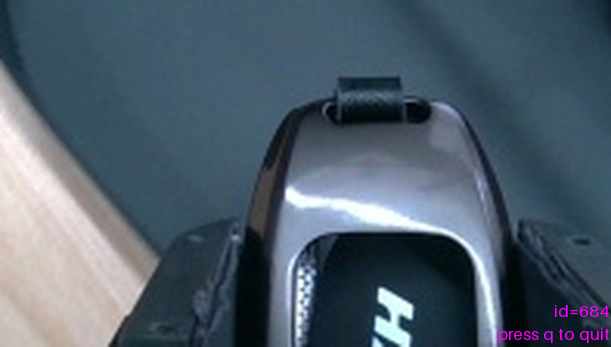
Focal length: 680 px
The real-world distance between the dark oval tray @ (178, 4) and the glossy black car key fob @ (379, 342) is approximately 13.3 cm.
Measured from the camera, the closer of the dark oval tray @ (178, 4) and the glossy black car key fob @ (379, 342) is the glossy black car key fob.
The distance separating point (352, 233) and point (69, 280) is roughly 10.3 cm.
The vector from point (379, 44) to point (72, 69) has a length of 8.3 cm.
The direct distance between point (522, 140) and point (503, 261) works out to 10.3 cm.
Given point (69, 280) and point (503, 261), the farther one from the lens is point (69, 280).
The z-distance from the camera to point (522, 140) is 18.3 cm.
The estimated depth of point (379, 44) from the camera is 18.9 cm.
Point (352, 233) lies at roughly 8.7 cm from the camera.
